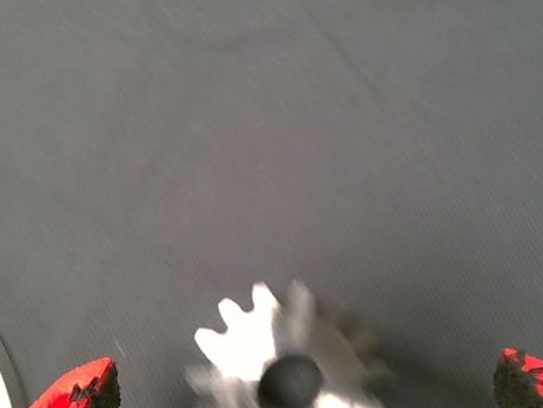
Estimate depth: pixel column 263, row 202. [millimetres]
About 138 mm.

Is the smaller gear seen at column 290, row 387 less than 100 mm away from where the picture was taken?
no

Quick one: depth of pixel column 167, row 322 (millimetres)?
About 132 mm.

